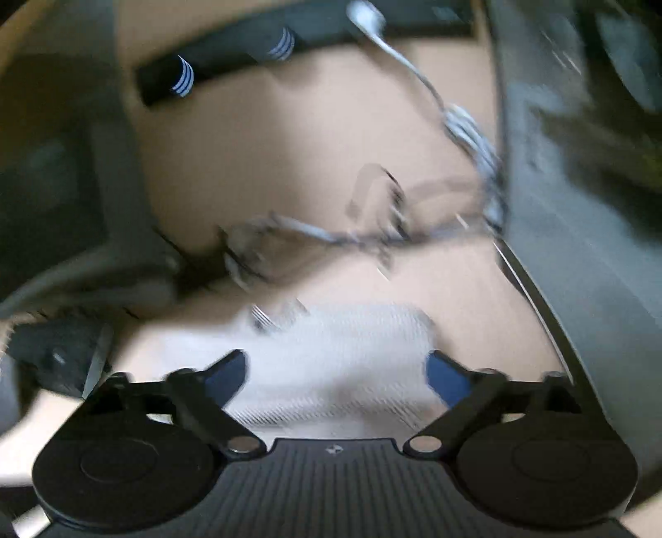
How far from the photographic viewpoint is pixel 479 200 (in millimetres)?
375

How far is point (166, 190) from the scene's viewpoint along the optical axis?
46.0cm

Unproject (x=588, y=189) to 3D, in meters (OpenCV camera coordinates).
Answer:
(0.183, -0.065, 0.162)

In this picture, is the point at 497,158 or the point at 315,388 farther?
the point at 497,158

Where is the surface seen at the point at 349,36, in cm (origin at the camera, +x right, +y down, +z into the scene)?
(1.7, -30.0, 29.6)

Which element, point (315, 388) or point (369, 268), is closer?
point (315, 388)

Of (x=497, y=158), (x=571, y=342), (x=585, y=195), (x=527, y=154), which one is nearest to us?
(x=585, y=195)

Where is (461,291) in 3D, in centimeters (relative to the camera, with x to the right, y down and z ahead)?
(13.9, 1.3, 32.2)

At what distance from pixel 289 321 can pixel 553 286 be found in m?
0.269

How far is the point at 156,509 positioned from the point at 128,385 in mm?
53

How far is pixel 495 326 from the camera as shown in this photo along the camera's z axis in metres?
0.270

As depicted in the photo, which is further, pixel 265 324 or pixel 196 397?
pixel 265 324

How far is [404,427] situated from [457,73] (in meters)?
0.384

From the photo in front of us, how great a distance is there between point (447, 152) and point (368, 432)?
0.336m

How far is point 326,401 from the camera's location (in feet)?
0.733

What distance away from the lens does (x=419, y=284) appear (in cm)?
34.8

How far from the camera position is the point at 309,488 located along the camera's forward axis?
0.044 metres

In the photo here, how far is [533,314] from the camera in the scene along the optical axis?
0.268 meters

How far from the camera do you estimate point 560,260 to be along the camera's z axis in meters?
0.221

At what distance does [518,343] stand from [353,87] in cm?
34.6

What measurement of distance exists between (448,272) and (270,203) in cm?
26.8

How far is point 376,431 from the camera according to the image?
201 mm

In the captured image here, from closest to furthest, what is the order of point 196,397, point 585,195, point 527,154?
point 196,397
point 585,195
point 527,154
